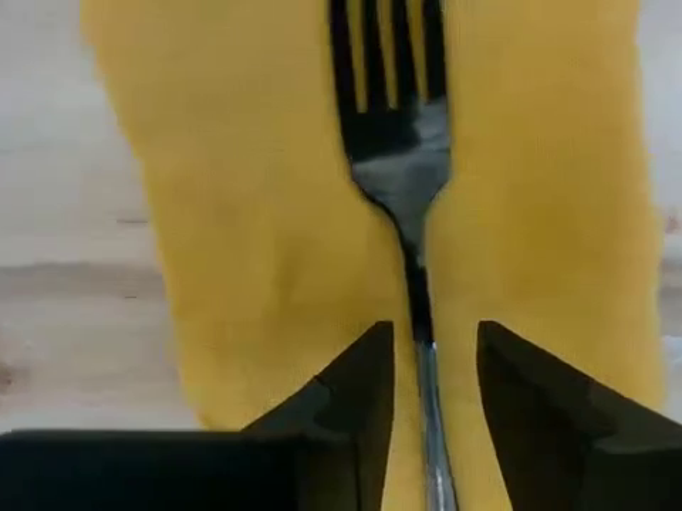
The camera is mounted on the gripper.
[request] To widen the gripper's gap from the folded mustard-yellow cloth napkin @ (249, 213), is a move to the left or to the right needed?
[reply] right
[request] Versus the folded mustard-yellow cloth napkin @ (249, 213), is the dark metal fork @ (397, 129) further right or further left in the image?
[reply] right
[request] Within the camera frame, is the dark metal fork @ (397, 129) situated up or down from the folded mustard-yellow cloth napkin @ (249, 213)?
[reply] up
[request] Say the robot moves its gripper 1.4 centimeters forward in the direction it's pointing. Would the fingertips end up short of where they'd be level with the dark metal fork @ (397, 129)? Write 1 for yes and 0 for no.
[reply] 1
